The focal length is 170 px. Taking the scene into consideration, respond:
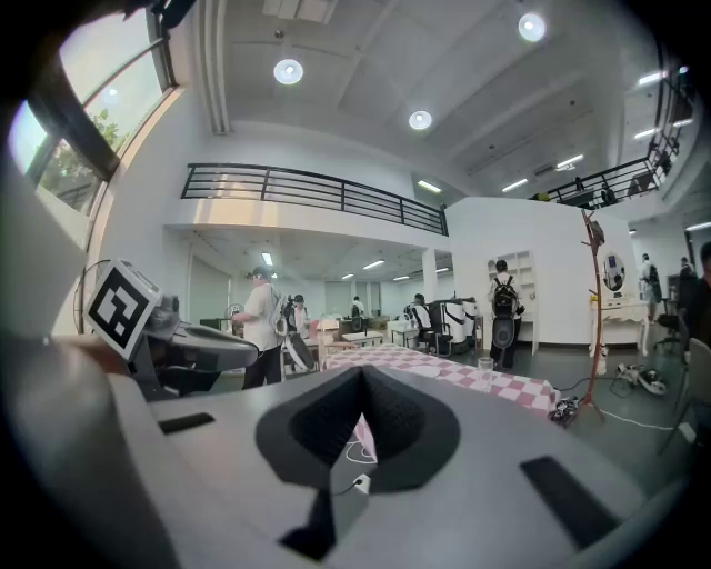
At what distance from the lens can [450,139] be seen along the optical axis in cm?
401.3

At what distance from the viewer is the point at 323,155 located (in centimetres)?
327.0

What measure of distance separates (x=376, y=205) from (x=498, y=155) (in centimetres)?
540.0

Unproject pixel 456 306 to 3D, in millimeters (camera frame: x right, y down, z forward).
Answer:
(1802, 421, 2991)

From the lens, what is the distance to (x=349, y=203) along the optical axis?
3.27 metres

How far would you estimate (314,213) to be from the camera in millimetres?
2781

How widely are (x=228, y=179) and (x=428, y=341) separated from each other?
4.60 metres

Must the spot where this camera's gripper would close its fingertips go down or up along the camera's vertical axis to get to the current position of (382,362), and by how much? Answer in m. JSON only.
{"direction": "down", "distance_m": 0.430}

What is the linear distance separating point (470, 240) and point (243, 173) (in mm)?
5153

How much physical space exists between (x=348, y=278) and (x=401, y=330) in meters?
3.95

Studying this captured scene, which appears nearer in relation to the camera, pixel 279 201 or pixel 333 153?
pixel 279 201

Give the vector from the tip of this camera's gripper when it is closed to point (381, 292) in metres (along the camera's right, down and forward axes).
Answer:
(0.807, 0.304, 6.953)

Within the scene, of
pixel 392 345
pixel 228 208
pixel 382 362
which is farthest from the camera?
pixel 228 208

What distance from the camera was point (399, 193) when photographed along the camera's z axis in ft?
13.63

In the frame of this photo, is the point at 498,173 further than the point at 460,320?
Yes

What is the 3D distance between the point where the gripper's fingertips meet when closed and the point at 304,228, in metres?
2.95

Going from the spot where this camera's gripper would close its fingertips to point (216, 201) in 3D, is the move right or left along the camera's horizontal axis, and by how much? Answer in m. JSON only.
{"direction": "left", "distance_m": 2.341}

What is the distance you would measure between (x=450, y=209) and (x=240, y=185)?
512.5 cm

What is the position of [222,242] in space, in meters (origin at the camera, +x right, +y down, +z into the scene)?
(-3.532, -1.051, 3.449)

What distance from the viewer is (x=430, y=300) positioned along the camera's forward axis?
3.84 metres

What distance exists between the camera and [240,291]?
17.428 feet

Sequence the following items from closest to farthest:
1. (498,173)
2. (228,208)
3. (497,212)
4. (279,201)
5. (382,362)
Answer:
1. (382,362)
2. (228,208)
3. (279,201)
4. (497,212)
5. (498,173)

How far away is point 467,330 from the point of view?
3162 millimetres

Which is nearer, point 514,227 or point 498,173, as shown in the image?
point 514,227

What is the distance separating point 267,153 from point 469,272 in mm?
5361

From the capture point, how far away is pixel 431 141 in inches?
166.49

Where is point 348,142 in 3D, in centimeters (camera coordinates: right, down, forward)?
(-34.8, -340.1, 331.7)
